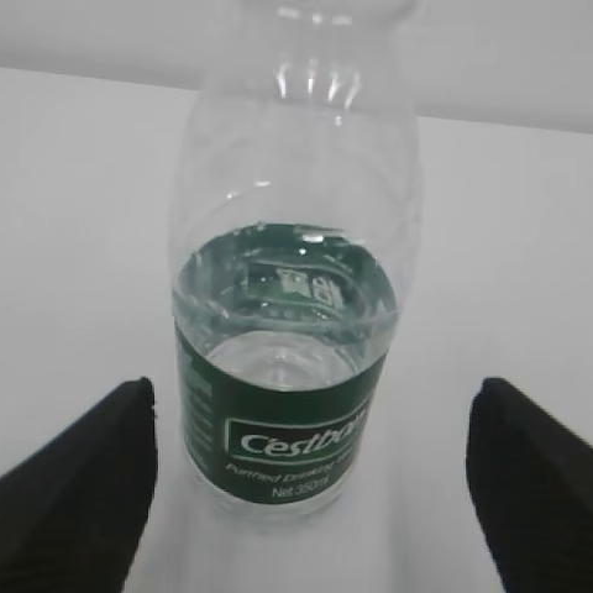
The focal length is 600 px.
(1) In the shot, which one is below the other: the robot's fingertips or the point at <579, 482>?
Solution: the point at <579, 482>
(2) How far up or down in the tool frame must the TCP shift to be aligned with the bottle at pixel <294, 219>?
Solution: down 31 mm
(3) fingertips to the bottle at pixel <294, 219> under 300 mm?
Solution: yep
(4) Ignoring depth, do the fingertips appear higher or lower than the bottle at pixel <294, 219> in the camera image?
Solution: lower
